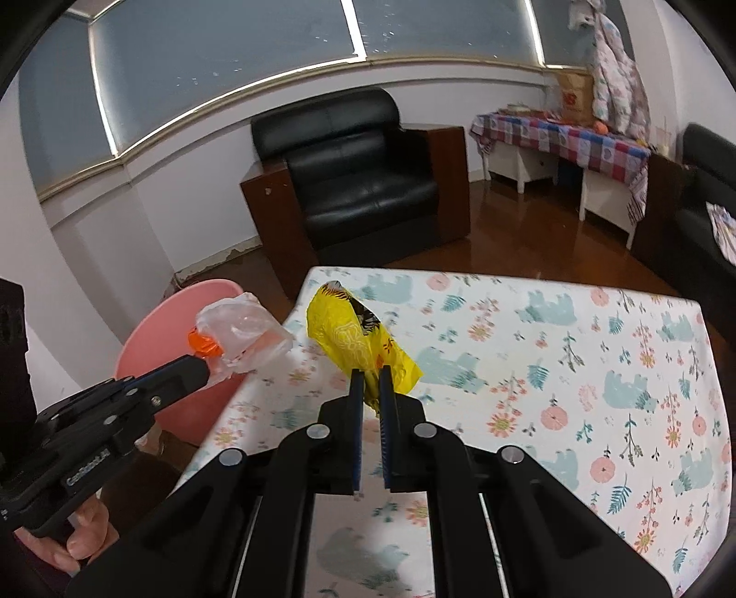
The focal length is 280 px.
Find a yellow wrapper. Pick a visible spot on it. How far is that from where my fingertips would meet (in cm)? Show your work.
Where the fingertips would meet: pixel (371, 381), depth ≈ 12.9 cm
Yellow wrapper: pixel (348, 333), depth ≈ 14.2 cm
Ahead = object depth − fingertip depth = 14.2 − 12.9 = 1.3 cm
Right of the fingertips ≈ -1.1 cm
Down from the fingertips ≈ -2.1 cm
Total distance = √(ahead² + right² + down²) = √(1.3² + (-1.1)² + (-2.1)²) = 2.7 cm
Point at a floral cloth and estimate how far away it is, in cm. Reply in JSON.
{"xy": [599, 381], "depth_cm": 17.5}
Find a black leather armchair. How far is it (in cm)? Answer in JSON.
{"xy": [343, 187], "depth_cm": 114.7}
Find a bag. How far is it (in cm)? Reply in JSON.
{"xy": [236, 333], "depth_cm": 14.3}
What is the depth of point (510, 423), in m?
0.178
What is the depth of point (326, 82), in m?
1.236
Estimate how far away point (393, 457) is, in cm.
7.2
